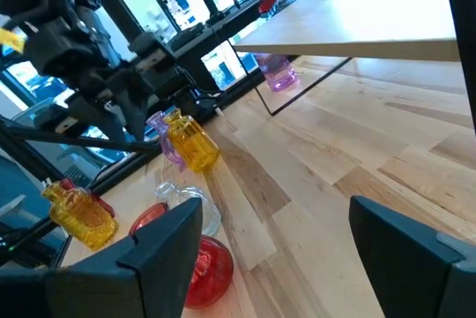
1. Relative to the gripper, how far over to the left or right is the red vase at (212, 274)?
4.7cm left
2. How far does the hand have to reach forward to get level with the yellow tag at (9, 39)?
23.8cm
3. camera image wise should i go up or down to be aiming at the red vase at (212, 274)
Down
4. Does the yellow vase at (195, 146) lie closer than 100cm to the tips of the claw?
Yep
